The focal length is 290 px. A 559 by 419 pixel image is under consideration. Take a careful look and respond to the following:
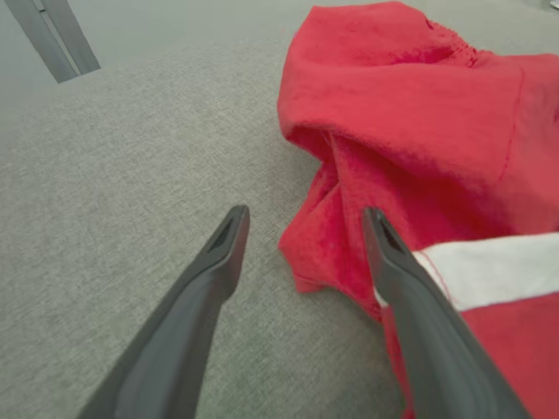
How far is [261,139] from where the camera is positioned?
0.591 ft

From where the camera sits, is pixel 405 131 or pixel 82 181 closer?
pixel 405 131

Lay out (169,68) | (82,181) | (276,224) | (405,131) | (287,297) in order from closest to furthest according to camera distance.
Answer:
(405,131) → (287,297) → (276,224) → (82,181) → (169,68)

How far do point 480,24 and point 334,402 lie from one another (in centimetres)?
41.4

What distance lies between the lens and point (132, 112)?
20.9 cm

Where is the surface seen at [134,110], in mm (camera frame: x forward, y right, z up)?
(210, -106, 72)

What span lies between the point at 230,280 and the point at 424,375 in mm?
54

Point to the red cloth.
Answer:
[449, 146]

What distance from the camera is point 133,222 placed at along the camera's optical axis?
146 mm

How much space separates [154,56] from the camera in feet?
0.920

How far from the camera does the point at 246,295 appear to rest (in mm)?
122

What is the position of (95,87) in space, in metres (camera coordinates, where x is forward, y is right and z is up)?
(0.245, -0.157, 0.105)

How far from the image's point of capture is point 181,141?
18.3 cm

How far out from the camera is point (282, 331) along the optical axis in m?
0.113

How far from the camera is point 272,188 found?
15.5 cm

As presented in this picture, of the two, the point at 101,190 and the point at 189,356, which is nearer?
the point at 189,356

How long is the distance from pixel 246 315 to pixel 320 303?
0.031 metres

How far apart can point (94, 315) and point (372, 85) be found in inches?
5.71
